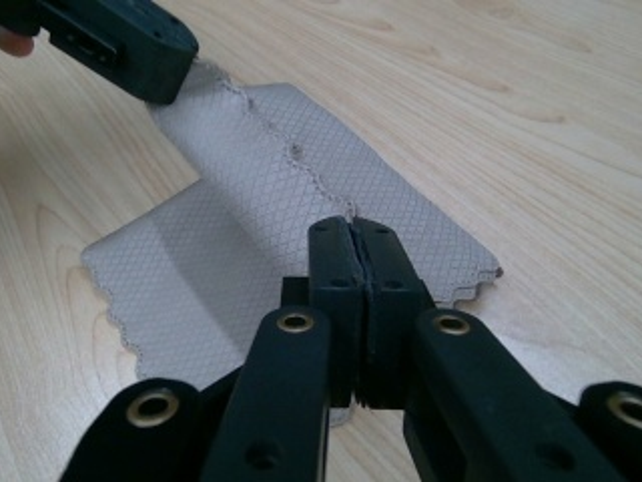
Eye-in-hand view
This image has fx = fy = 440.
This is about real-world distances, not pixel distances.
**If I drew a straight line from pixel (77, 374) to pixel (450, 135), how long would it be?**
195 millimeters

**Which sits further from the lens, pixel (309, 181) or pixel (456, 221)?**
Pixel (456, 221)

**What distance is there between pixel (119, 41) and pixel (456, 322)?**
124 millimeters

